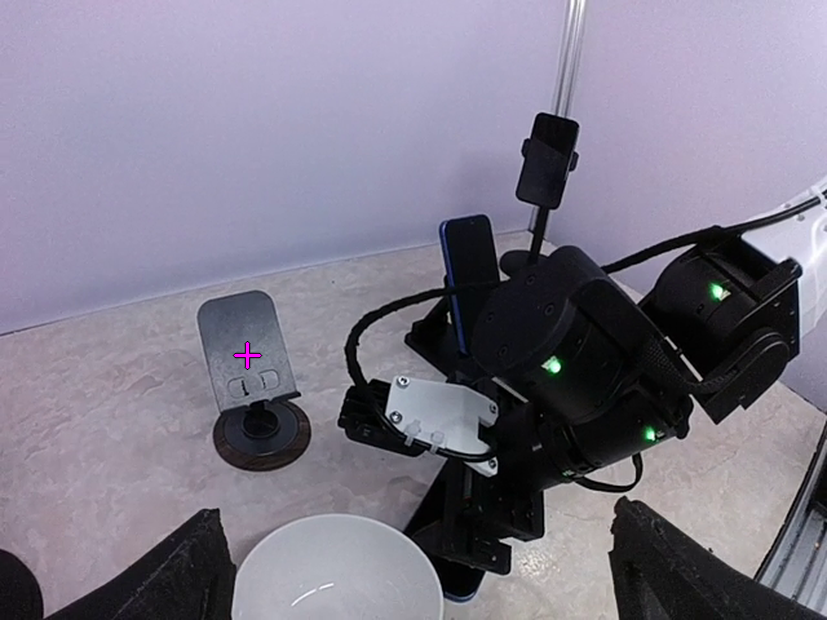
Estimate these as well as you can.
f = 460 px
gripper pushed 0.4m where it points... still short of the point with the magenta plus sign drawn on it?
Nope.
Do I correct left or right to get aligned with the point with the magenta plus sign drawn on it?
left
